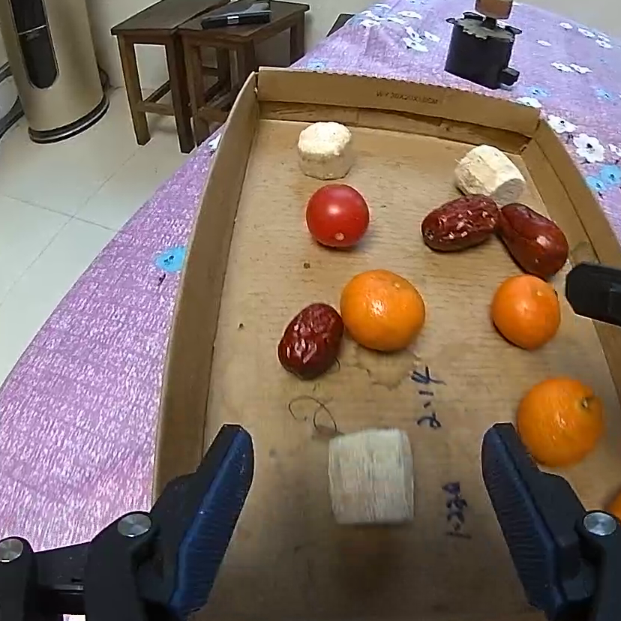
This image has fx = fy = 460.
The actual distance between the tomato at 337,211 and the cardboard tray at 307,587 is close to 15.5 cm.
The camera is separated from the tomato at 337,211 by 20.6 cm.
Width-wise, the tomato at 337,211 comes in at 2.9 cm.
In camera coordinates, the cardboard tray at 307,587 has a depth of 13.7 cm.
